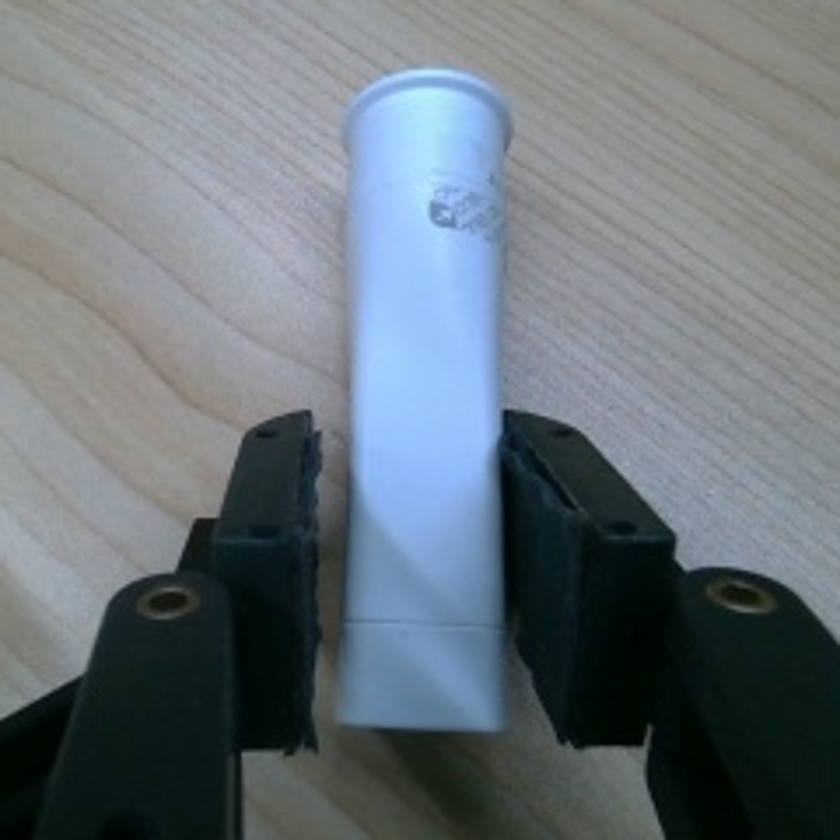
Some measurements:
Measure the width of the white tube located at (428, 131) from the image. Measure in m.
0.016 metres

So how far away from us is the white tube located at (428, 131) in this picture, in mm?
105 millimetres

